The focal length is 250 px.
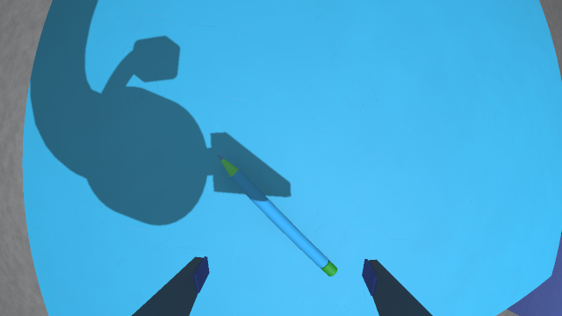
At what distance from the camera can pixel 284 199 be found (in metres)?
0.19

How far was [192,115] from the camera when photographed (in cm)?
17.7

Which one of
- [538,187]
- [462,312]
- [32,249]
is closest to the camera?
[32,249]

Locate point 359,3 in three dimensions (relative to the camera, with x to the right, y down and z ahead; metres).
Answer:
(0.072, -0.143, 0.196)

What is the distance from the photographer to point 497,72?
22.4 cm

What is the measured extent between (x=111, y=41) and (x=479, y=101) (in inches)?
14.56

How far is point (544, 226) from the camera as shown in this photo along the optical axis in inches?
9.76

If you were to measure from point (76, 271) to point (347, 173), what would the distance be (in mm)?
255

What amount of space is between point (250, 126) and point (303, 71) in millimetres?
60

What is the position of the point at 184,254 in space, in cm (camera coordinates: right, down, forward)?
(-7.4, 7.4, 17.6)

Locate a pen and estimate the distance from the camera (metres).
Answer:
(278, 218), 0.176 metres

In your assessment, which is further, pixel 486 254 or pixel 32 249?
pixel 486 254

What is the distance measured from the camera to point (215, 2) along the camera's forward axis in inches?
7.02

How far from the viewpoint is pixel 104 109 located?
166 mm

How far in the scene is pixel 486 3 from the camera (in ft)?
0.74

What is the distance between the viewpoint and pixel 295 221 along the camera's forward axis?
0.615ft

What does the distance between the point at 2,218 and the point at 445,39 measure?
65.47 inches

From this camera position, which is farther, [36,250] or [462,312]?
[462,312]
